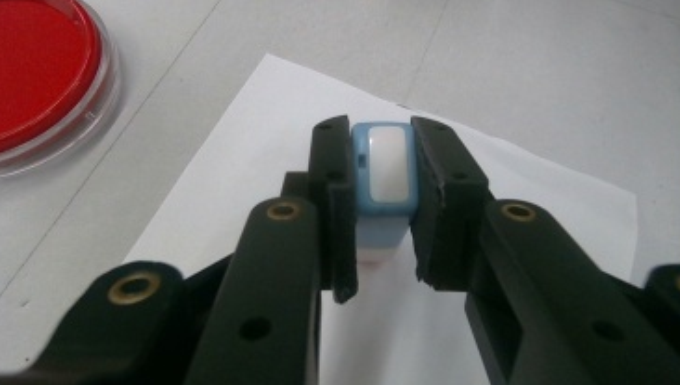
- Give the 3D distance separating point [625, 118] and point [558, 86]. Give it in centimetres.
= 2.8
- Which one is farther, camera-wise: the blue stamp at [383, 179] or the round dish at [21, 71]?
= round dish
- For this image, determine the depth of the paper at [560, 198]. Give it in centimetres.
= 14.1
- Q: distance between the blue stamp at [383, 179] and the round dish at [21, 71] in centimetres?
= 13.6
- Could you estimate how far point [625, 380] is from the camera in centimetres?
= 4.4
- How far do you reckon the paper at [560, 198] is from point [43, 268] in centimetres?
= 17.4
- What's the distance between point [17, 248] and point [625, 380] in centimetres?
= 16.1
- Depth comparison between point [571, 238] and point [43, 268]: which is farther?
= point [43, 268]
